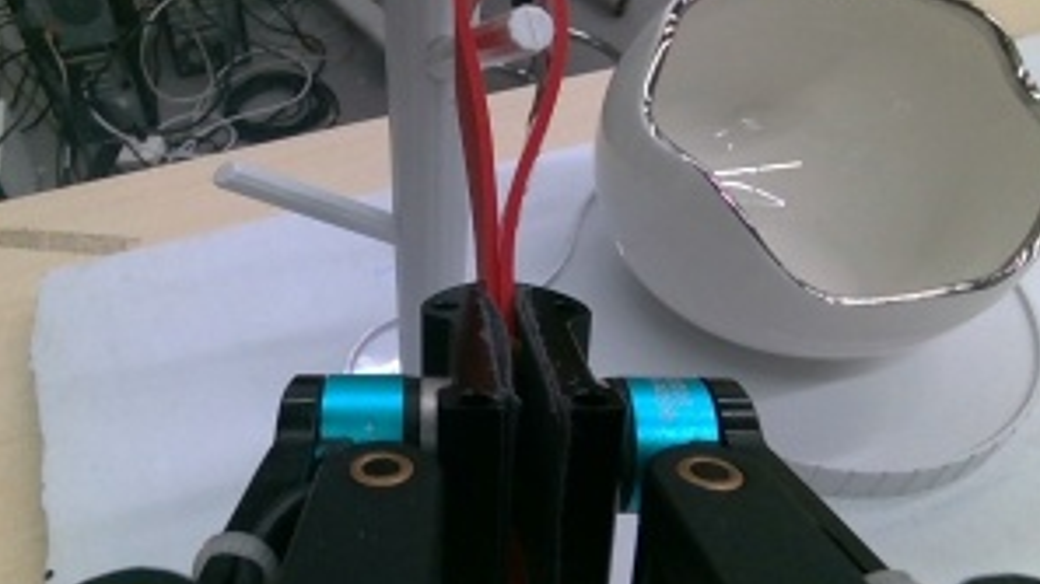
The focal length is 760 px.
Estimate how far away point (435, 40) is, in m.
0.154
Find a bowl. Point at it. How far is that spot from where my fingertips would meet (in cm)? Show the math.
Where the fingertips would meet: at (493, 357), depth ≈ 11.2 cm
Bowl: at (838, 145), depth ≈ 27.8 cm
Forward = object depth − fingertip depth = 27.8 − 11.2 = 16.6 cm
Right of the fingertips ≈ 14.3 cm
Down from the fingertips ≈ -6.8 cm
Total distance = √(forward² + right² + down²) = √(16.6² + 14.3² + (-6.8)²) = 22.9 cm
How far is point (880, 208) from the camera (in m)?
0.263
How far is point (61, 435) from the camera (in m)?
0.256
